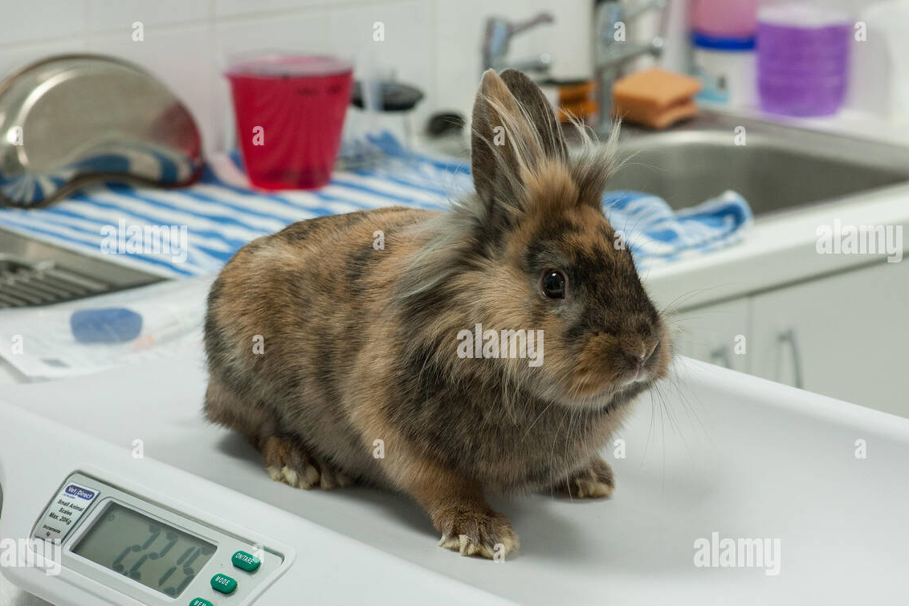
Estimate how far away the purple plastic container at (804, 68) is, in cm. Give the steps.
Edges: (804, 24), (804, 118)
Physical span ~ 17.1 cm
Span in the image = 118 - 24 = 94 px
Focal length ~ 1260 px
Depth = focal length * physical span / span in the image = 1260 * 17.1 / 94 = 229.2 cm
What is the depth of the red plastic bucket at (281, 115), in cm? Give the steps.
Edges: (288, 54), (288, 190)
Physical span ~ 20.3 cm
Span in the image = 190 - 54 = 136 px
Depth = focal length * physical span / span in the image = 1260 * 20.3 / 136 = 188.1 cm
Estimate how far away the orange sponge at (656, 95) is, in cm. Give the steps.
Edges: (612, 89), (700, 89)
Physical span ~ 15.9 cm
Span in the image = 700 - 612 = 88 px
Depth = focal length * physical span / span in the image = 1260 * 15.9 / 88 = 227.7 cm
